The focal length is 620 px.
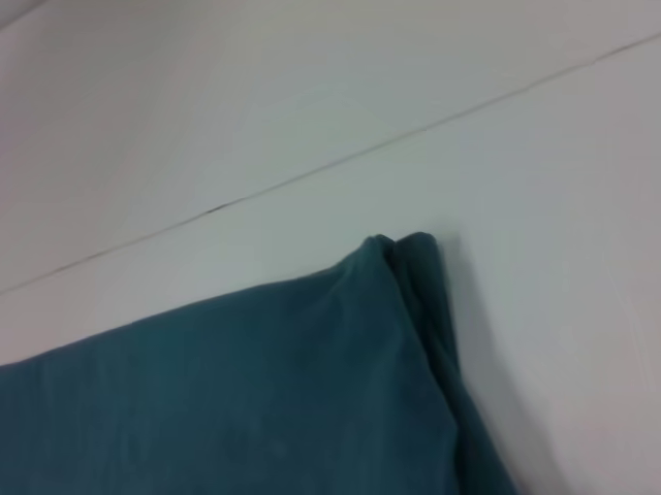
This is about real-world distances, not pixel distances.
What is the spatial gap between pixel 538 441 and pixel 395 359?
6.4 cm

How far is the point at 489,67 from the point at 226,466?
0.255 m

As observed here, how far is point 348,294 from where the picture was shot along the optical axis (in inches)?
11.69

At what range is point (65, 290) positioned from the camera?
0.449 metres

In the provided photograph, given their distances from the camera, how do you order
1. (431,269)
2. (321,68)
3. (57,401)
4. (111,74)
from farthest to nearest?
1. (111,74)
2. (321,68)
3. (57,401)
4. (431,269)

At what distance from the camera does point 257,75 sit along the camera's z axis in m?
0.493

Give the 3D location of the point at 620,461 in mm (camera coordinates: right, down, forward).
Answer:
(94, 70, 210)

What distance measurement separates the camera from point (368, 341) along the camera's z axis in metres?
0.279

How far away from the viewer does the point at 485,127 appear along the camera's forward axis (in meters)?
0.333

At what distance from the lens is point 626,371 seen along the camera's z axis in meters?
0.225

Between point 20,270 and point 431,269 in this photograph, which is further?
point 20,270

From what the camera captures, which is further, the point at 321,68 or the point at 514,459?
the point at 321,68

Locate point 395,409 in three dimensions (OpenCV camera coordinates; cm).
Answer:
(2.3, 6.3, 24.8)

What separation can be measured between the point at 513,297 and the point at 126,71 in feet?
1.660

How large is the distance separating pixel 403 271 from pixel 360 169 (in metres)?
0.098

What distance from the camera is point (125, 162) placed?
1.700 ft

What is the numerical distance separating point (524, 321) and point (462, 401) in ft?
0.143

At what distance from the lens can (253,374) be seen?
31.0 centimetres

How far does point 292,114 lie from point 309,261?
0.138 meters

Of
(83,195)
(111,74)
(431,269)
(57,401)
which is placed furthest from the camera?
(111,74)

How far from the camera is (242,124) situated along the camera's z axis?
46.1 centimetres

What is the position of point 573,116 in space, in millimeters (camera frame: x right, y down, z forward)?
(115, -65, 307)

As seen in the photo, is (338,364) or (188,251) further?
(188,251)
